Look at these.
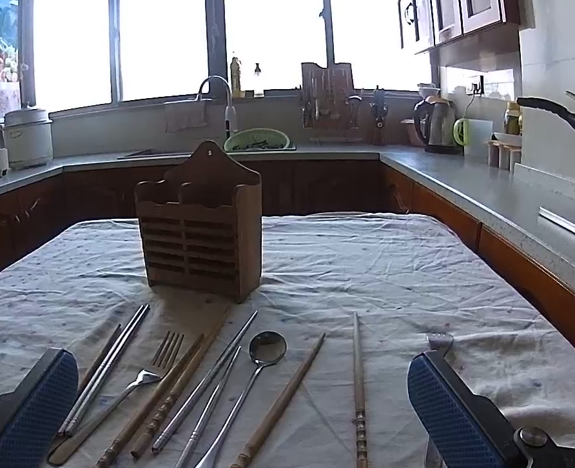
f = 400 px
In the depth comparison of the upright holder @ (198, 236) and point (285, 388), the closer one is point (285, 388).
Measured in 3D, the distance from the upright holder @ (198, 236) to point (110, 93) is 2233 mm.
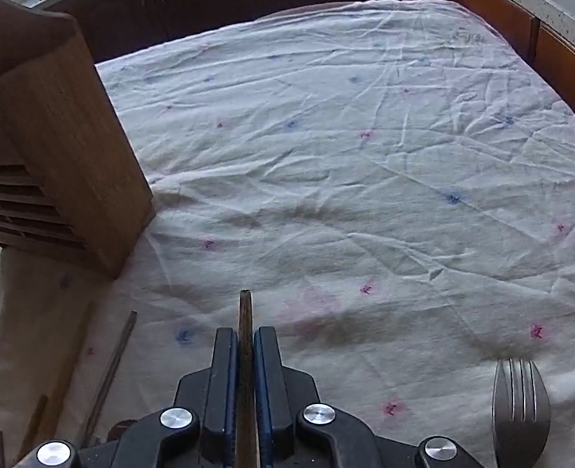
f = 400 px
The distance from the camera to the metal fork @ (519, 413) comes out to 137 mm.
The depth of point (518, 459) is 122 mm.
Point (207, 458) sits 66 mm from the camera.
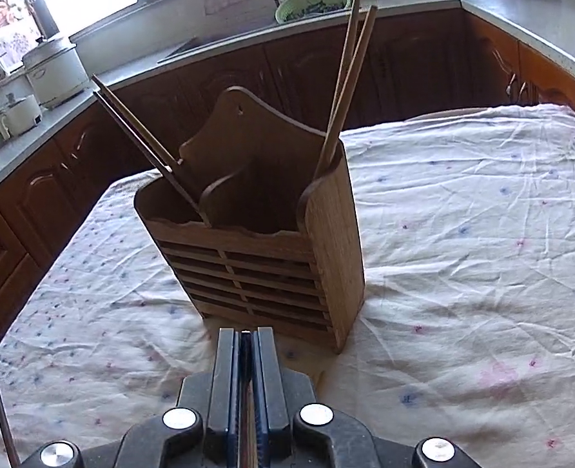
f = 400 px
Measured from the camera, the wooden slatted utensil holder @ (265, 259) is 262 mm away.
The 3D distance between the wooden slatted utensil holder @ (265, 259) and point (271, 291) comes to 31 mm.
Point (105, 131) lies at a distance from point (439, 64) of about 1311 mm.
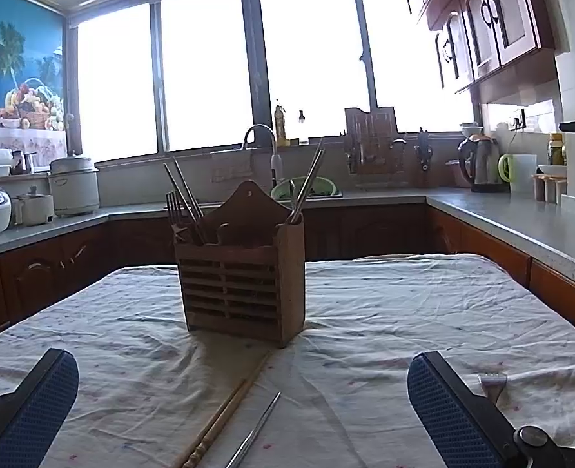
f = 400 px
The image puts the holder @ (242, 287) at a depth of 452 mm.
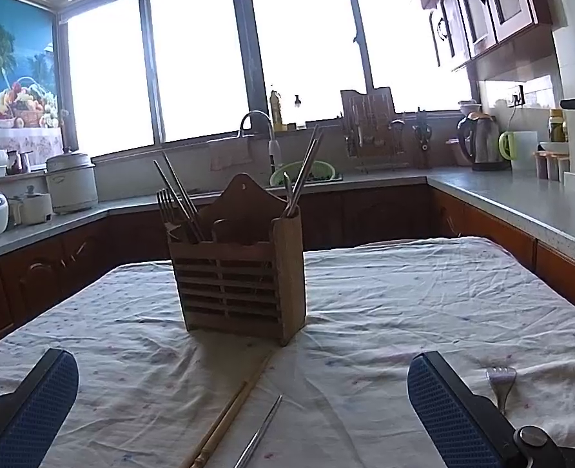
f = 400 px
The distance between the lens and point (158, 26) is 2267 mm.
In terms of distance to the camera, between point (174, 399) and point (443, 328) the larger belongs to point (443, 328).
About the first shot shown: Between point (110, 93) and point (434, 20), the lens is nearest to point (434, 20).
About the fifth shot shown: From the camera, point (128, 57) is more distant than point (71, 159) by 547 mm.
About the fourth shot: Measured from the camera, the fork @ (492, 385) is 297 mm away.
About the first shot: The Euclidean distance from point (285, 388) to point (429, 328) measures 178 mm.
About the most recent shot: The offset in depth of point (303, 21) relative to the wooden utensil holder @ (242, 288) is 1721 mm.
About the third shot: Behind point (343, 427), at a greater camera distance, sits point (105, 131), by 1402 mm.
